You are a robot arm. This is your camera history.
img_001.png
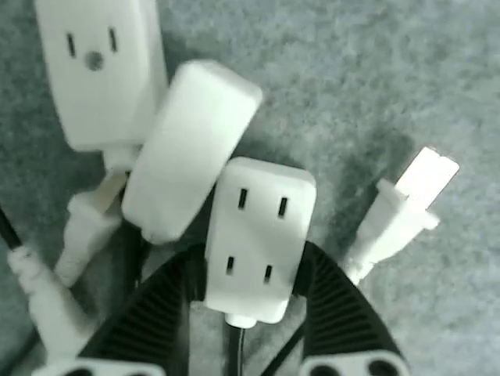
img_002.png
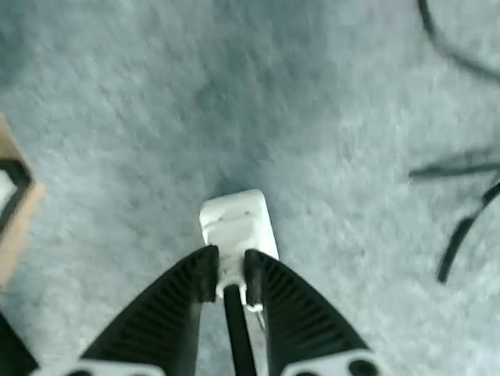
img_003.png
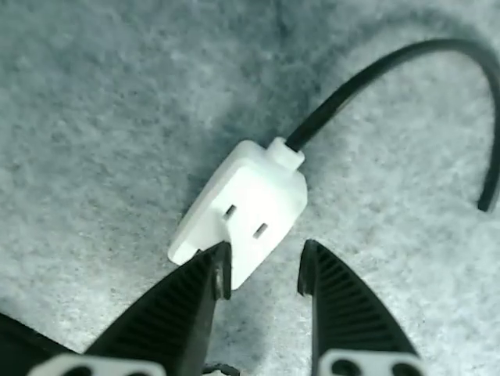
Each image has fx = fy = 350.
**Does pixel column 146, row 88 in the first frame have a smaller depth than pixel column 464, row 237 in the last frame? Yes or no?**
Yes

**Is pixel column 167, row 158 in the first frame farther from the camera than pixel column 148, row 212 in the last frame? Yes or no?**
No

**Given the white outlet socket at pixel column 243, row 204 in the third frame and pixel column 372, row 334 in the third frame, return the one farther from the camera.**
The white outlet socket at pixel column 243, row 204 in the third frame

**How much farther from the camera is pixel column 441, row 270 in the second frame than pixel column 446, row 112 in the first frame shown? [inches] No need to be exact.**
2 in

